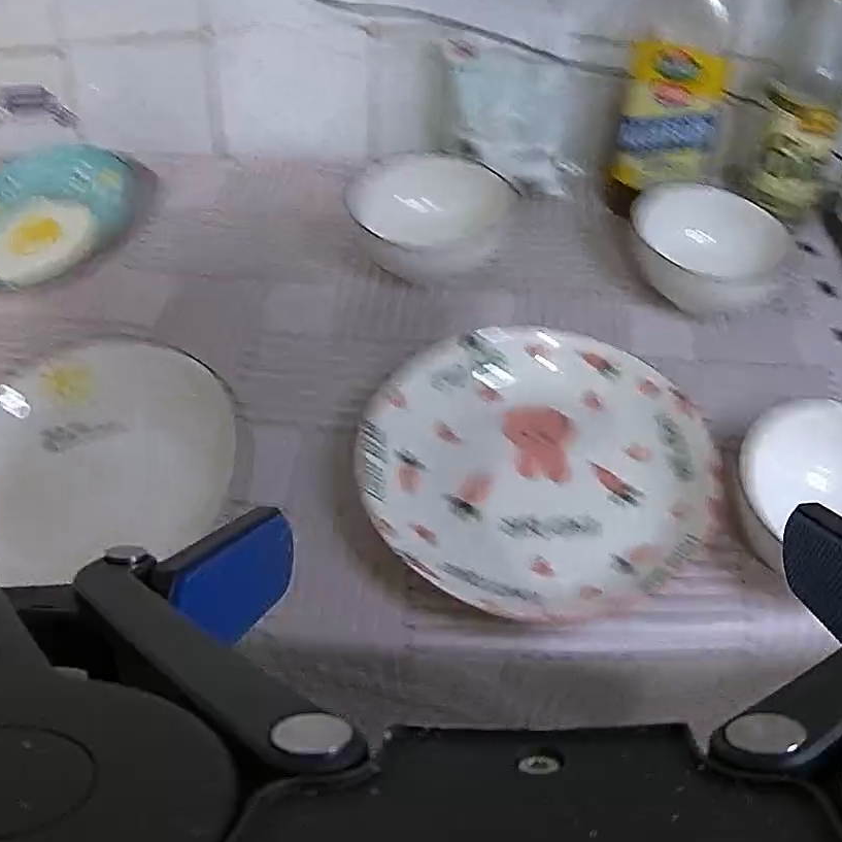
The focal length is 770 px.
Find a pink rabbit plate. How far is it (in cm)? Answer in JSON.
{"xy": [538, 474], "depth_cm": 44.8}
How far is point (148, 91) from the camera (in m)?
0.627
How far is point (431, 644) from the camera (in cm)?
37.3
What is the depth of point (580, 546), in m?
0.414
